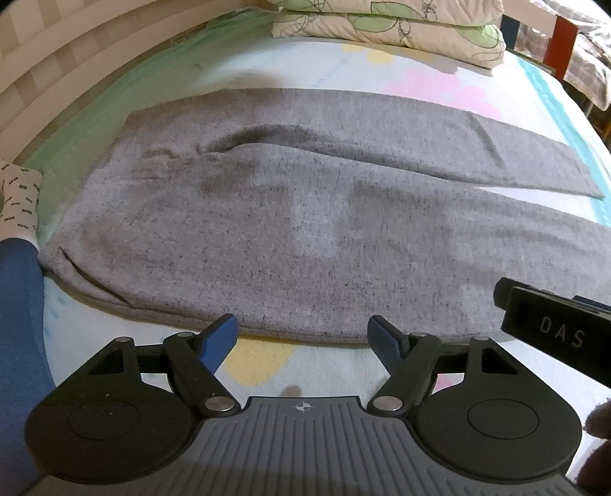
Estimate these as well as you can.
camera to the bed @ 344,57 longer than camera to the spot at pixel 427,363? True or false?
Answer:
True.
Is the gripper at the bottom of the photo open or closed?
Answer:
The gripper is open.
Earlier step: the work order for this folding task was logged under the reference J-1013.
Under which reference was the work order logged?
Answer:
The work order was logged under the reference J-1013.
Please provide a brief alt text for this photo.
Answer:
A two-fingered gripper is positioned before a piece of fabric laid out on a bed with a patterned sheet.
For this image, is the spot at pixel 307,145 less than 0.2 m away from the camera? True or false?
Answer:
False.
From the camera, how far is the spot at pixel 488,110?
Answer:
0.422 m.
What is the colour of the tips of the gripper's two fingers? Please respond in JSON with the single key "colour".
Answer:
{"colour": "blue"}
